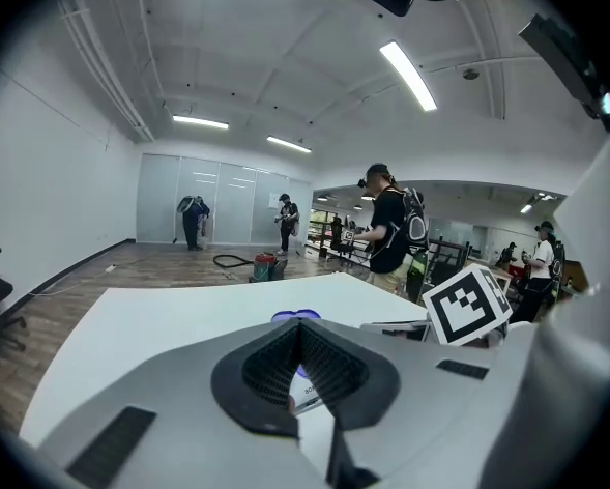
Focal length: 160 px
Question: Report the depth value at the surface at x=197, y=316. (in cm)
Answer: Somewhere near 28.7 centimetres.

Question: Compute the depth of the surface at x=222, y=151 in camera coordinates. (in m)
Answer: Approximately 3.499 metres.

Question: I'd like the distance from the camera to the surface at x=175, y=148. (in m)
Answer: About 2.842 metres from the camera.

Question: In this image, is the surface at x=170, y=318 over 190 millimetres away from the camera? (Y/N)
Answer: Y.

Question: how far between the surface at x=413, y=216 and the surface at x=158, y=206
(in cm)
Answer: 485.6 centimetres

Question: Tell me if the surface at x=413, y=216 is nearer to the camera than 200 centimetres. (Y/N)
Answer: Y.

